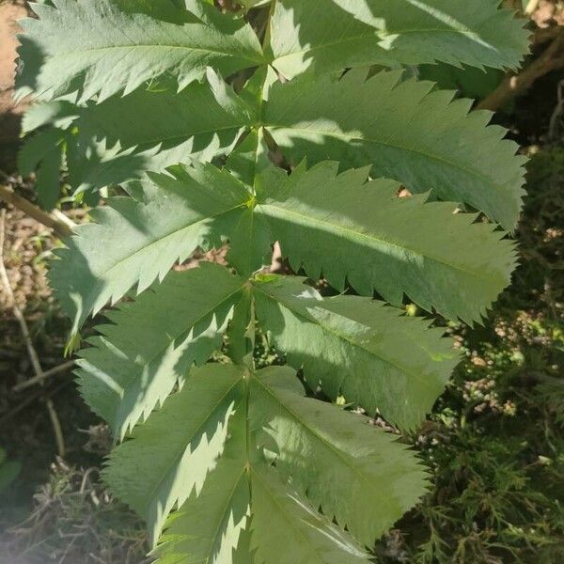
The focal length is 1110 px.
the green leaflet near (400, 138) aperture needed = 0.043 m
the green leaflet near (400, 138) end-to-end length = 0.115 m
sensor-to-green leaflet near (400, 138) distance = 0.481 m
